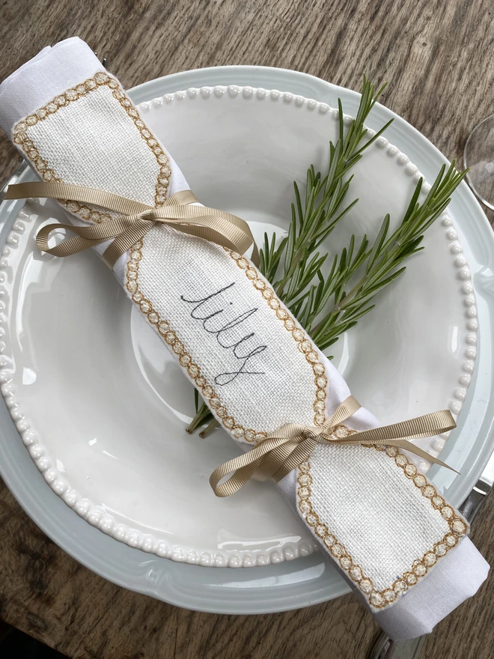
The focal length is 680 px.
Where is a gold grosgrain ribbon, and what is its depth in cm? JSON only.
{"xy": [135, 222], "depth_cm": 32.7}
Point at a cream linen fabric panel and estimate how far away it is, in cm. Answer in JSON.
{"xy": [260, 327], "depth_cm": 32.0}
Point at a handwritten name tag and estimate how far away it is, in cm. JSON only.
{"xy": [230, 333], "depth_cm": 32.0}
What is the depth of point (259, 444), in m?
0.314
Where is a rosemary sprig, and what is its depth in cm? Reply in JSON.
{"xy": [319, 225], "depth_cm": 36.0}
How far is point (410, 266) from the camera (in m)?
0.356
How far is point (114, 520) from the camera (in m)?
0.330
